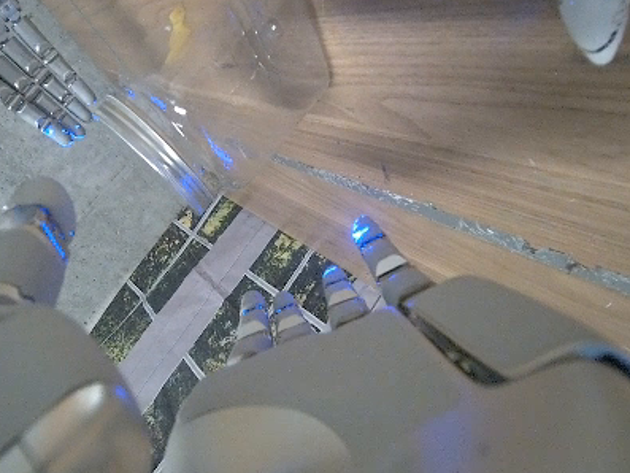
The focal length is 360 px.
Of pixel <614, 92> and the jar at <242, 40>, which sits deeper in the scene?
The jar at <242, 40>.
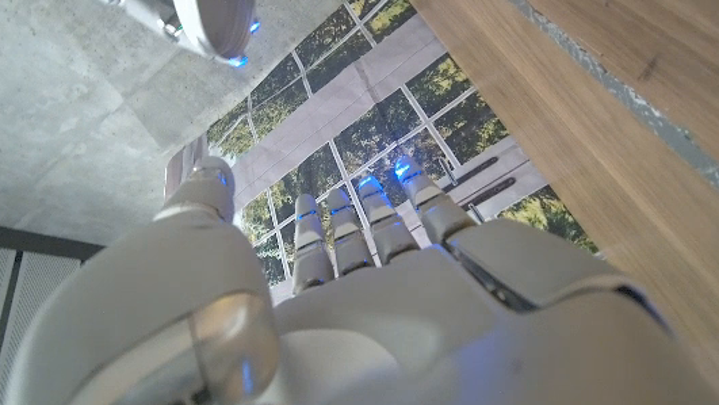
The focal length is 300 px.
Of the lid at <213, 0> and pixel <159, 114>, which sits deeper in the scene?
Pixel <159, 114>.
